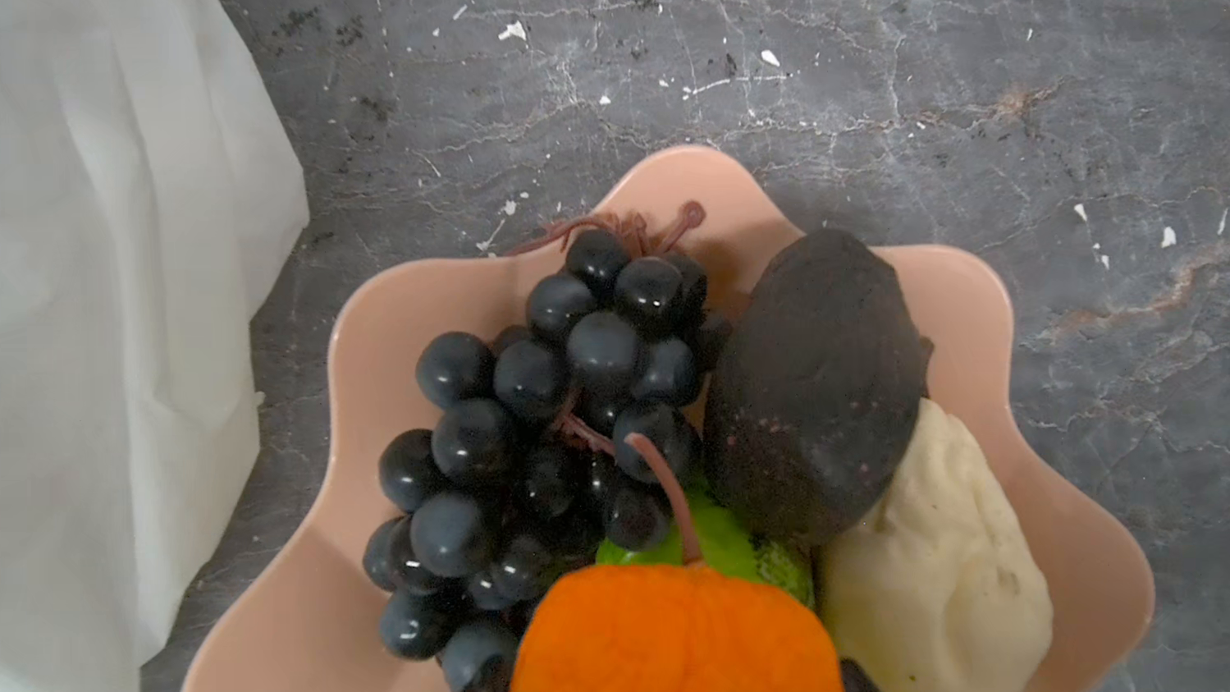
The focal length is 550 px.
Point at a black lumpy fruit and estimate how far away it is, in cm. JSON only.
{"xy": [816, 382], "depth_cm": 12.0}
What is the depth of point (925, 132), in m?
0.256
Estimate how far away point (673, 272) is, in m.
0.140
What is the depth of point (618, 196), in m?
0.164
